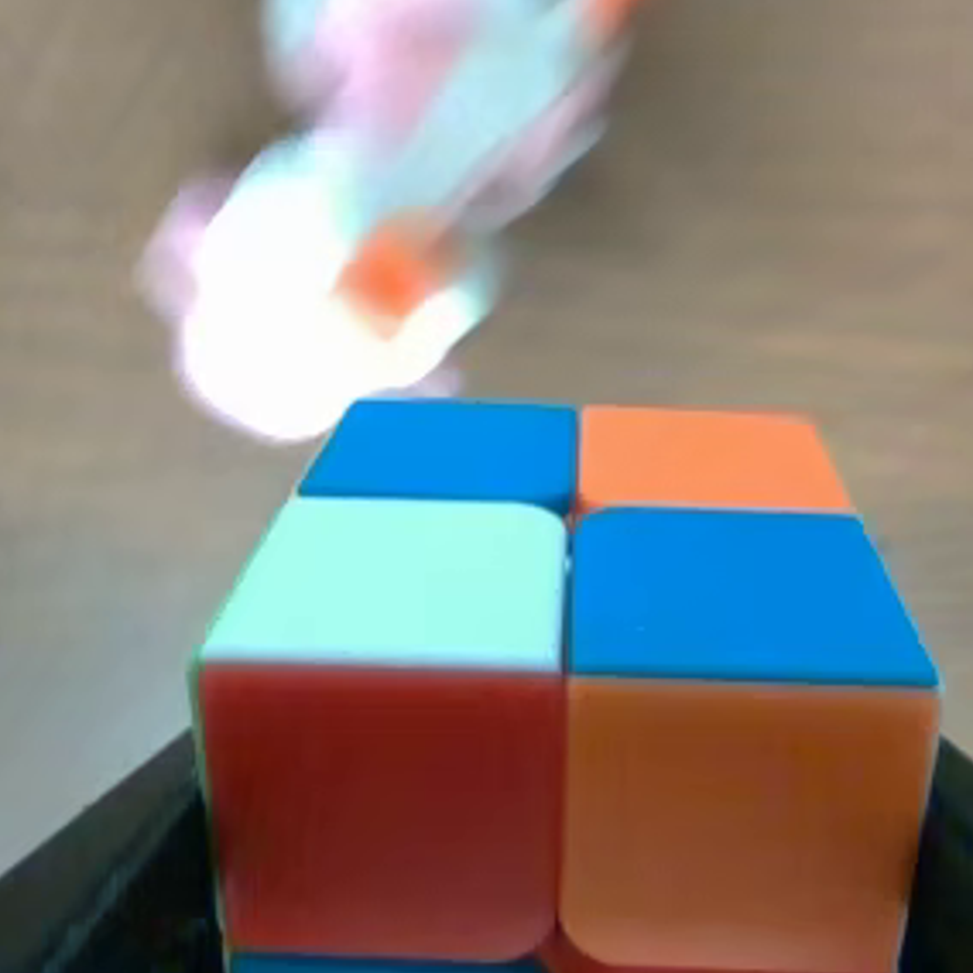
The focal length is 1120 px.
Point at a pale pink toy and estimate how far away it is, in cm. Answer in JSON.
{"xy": [447, 18], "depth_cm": 21.3}
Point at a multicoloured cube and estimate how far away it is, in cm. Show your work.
Position in the image: (570, 676)
Endpoints: (196, 700), (937, 700)
Size in pixels = 937 - 196 = 741 px
Actual size ≈ 4.9 cm
Distance = focal length * actual size / size in pixels = 1120 * 4.9 / 741 = 7.4 cm
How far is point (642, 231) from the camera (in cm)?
26.5
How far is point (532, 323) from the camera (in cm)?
26.1
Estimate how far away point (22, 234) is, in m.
0.25
